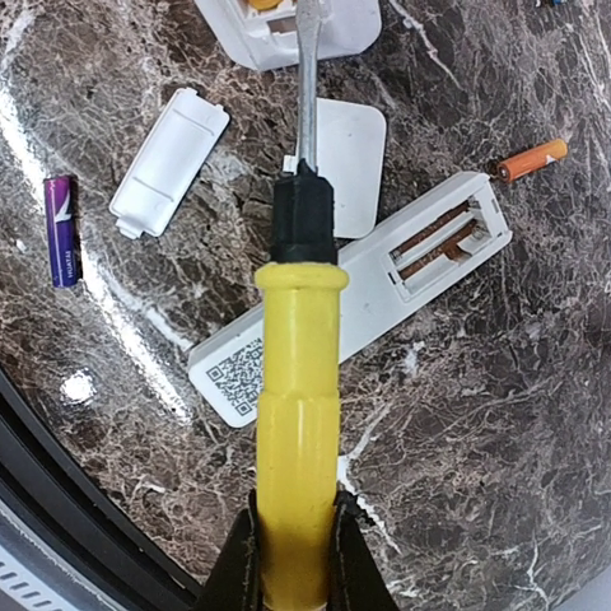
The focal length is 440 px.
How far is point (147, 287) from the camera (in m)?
0.171
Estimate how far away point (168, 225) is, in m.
0.165
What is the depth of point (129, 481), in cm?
19.6
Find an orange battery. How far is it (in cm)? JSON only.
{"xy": [553, 152], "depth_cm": 18.0}
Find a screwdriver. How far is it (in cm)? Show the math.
Location: (301, 283)
Endpoints: (265, 305), (339, 305)
Apparent span = 339 - 265 = 74 px
Physical span ~ 1.4 cm
Depth = focal length * physical span / apparent span = 440 * 1.4 / 74 = 8.3 cm
